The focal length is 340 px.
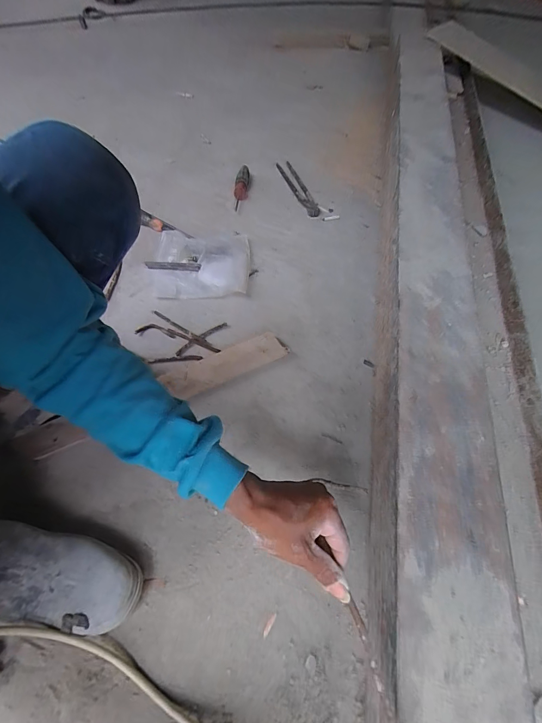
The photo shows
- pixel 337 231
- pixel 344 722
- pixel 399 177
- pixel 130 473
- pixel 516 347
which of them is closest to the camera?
pixel 344 722

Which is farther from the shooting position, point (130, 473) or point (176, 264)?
point (176, 264)

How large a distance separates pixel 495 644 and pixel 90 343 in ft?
1.546

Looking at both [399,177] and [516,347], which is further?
[399,177]

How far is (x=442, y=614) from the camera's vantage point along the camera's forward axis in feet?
1.076

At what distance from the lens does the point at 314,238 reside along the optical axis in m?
0.772

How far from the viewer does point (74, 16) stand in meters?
1.245

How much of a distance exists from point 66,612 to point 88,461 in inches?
7.58

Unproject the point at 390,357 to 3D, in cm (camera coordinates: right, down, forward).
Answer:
(17.7, -0.6, 49.9)

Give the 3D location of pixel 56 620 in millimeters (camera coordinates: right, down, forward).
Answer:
(-257, 310, 403)

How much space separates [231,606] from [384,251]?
0.651 m

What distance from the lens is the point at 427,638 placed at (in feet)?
1.048

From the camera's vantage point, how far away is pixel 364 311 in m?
0.677

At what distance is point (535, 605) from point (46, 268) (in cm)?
64.8

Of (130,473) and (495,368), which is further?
(495,368)

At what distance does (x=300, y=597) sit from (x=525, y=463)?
380 mm

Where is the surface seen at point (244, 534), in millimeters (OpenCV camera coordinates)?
(-39, 251, 487)

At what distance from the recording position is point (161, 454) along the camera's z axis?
31.3 cm

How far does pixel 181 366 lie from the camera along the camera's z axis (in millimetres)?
604

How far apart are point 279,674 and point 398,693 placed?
6.89 inches

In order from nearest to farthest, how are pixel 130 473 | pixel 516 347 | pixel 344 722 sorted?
1. pixel 344 722
2. pixel 130 473
3. pixel 516 347

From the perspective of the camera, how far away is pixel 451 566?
1.142ft

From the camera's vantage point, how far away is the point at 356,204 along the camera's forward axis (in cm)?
81.5
